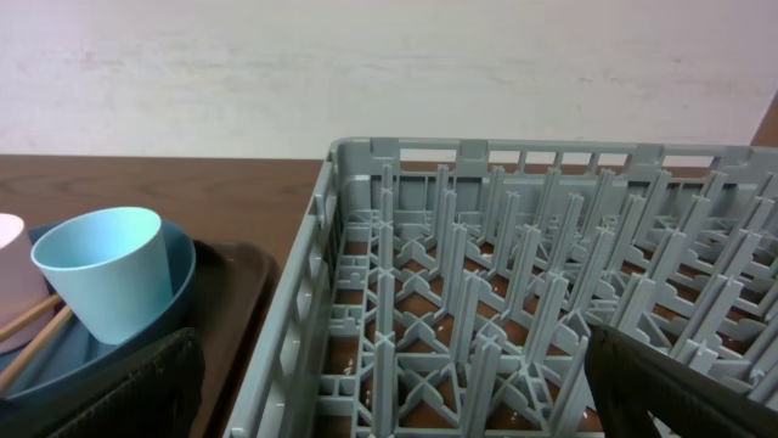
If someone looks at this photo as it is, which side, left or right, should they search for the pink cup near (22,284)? Left.
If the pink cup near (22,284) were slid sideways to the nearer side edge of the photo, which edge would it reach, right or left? Left.
